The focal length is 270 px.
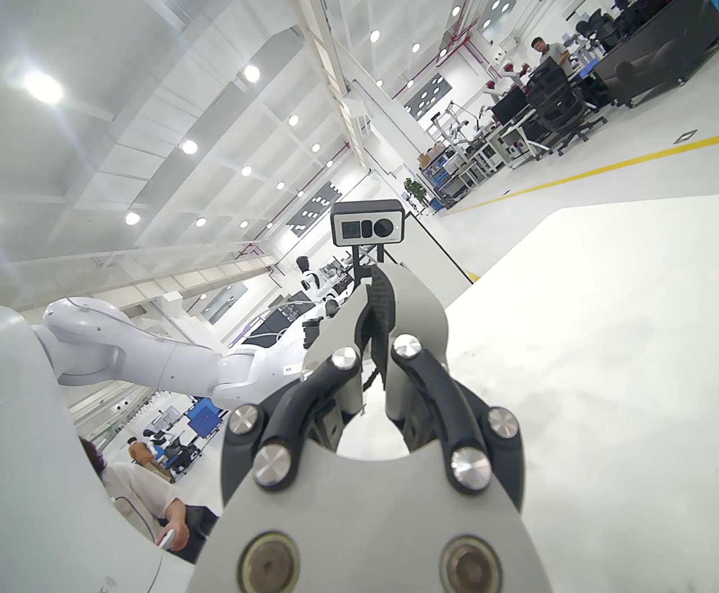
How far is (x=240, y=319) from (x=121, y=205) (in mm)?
3193

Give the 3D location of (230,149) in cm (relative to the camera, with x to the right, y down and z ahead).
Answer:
(-212.3, -206.6, 410.0)

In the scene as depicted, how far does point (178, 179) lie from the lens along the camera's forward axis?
368.7cm

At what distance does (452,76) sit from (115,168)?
21.952 ft

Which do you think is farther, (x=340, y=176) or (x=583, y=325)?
(x=340, y=176)

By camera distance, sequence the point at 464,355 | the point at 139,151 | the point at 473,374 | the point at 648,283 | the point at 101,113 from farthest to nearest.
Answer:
the point at 139,151, the point at 101,113, the point at 464,355, the point at 473,374, the point at 648,283

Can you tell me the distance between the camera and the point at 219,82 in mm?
3025

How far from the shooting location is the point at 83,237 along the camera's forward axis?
10.343 ft

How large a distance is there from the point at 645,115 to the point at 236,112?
4734 millimetres

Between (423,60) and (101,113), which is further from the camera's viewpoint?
(423,60)

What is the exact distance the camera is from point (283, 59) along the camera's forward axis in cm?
351.7

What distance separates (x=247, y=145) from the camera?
4322mm

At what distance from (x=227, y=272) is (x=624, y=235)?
6529 mm

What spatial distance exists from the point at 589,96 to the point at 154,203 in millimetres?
6382

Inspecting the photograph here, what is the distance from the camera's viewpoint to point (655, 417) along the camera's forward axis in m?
0.180

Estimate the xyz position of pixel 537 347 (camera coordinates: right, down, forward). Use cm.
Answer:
(21.5, 8.4, 33.3)

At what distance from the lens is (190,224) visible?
4.649 m

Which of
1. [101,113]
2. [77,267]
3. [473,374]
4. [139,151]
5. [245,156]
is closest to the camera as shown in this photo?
[473,374]

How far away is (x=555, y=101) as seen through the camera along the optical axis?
3.373 metres

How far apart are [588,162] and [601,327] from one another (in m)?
3.363

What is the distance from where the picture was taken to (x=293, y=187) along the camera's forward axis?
633.9 centimetres

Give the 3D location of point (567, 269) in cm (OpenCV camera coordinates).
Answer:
(30.7, -1.7, 40.6)

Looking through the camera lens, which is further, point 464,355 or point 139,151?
point 139,151
